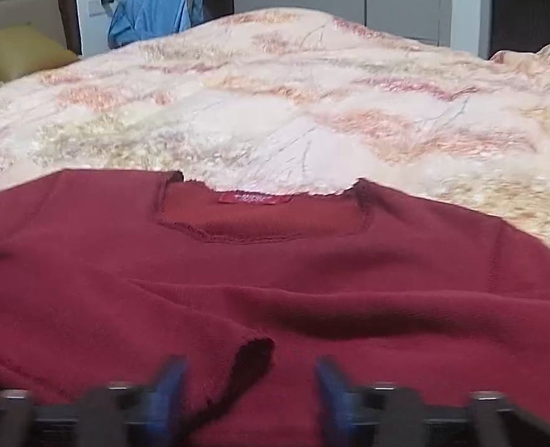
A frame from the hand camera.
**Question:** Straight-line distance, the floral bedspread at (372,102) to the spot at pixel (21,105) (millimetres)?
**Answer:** ~613 mm

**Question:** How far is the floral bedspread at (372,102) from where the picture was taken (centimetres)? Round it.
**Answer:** ~68 cm

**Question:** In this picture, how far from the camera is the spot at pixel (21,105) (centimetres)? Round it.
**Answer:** ~76 cm

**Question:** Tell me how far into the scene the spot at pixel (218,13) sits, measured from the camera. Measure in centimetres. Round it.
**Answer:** ~286 cm

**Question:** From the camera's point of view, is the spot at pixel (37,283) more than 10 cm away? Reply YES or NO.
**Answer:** YES

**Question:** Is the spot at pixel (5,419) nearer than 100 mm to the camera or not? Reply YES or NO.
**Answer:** YES

